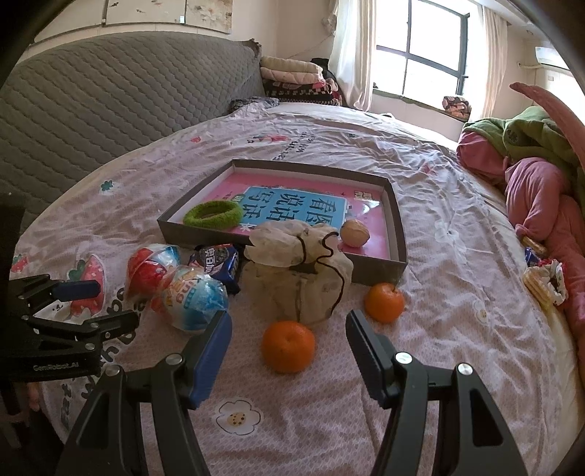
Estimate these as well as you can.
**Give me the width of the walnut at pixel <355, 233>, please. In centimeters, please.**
It's about 3.5 centimeters across.

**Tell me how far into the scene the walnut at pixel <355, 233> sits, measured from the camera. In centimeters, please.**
That's 25.1 centimeters.

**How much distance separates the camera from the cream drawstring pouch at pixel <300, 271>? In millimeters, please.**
Its depth is about 181 millimeters.

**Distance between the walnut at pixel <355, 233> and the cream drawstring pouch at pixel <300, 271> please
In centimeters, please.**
approx 10.4 centimeters

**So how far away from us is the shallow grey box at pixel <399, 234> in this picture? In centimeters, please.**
About 25.3 centimeters.

